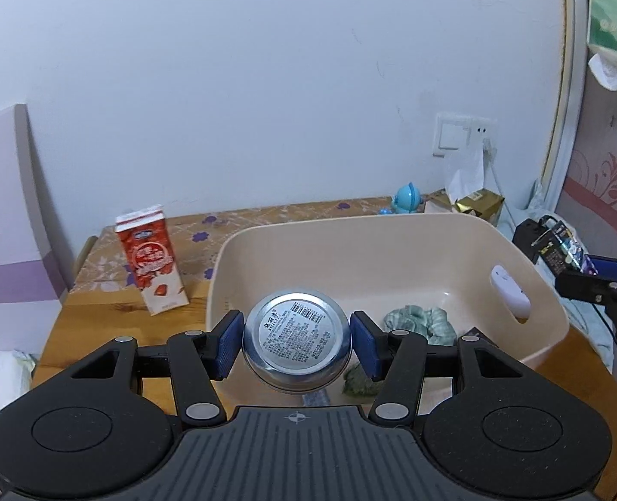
Q: Find which of the wooden table at (96, 324) and the round silver tin at (297, 339) lies farther from the camera.
[A] the wooden table [B] the round silver tin
A: A
Q: Quick one: depth of the beige tub at (393, 234)?
[A] 34.1cm [B] 16.2cm [C] 3.7cm [D] 7.7cm
A: A
Q: Estimate the real-world distance between the wooden table at (96, 324) and the round silver tin at (297, 339).
[A] 9.6cm [B] 14.8cm [C] 35.2cm [D] 22.8cm
A: C
Q: Estimate the distance from the camera to the surface at (368, 284).
[A] 22.4cm [B] 37.5cm
A: B
Q: Quick one: depth of the surface at (485, 81)?
[A] 107.1cm [B] 51.6cm
A: B
Q: closest to cam between the surface at (439, 147) and the surface at (209, 244)?
[A] the surface at (439, 147) [B] the surface at (209, 244)
A: B
Q: The surface at (106, 64) vs the surface at (430, 164), which is nearer the lens?
[A] the surface at (106, 64) [B] the surface at (430, 164)
A: A
Q: how about the surface at (520, 97), is it farther than 24cm from the camera
[A] Yes [B] No
A: A
